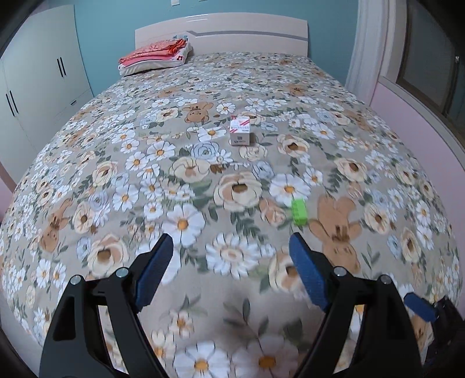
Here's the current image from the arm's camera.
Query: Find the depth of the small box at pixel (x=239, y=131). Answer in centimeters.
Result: 37.8 cm
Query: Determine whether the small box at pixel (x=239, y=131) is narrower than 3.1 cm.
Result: no
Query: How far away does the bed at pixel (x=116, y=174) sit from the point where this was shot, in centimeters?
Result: 36.0 cm
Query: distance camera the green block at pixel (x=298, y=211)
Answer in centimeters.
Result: 27.6 cm
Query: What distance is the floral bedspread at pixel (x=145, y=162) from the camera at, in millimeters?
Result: 382 mm
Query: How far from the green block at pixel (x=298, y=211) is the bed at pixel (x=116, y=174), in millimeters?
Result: 397 mm
